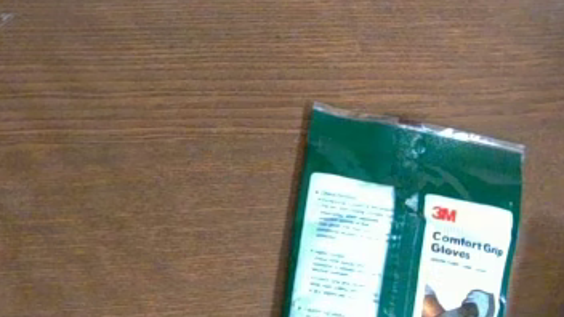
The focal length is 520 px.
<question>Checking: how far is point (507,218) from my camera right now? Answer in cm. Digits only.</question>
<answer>33.2</answer>
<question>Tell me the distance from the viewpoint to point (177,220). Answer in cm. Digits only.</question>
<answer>31.0</answer>
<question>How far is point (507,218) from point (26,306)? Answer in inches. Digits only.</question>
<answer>11.6</answer>
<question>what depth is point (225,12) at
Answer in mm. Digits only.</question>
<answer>340</answer>
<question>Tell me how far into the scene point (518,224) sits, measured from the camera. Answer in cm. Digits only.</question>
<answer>33.6</answer>
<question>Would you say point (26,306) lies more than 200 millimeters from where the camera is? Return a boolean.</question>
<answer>true</answer>
